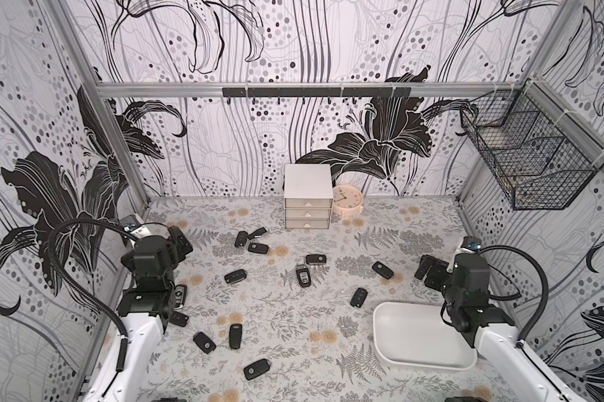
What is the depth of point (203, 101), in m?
0.98
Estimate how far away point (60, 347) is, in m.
0.83
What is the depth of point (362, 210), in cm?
117.9
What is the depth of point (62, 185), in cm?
82.3
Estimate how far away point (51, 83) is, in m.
0.78
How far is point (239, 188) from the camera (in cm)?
124.0
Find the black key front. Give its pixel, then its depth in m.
(254, 370), 0.834 m
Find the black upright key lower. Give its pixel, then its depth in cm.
(235, 329), 90.3 cm
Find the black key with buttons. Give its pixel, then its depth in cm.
(240, 274), 101.9 cm
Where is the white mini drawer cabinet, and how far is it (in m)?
(308, 187), 1.069 m
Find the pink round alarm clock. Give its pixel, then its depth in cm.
(346, 198), 119.8 cm
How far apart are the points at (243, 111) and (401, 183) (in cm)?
62.6
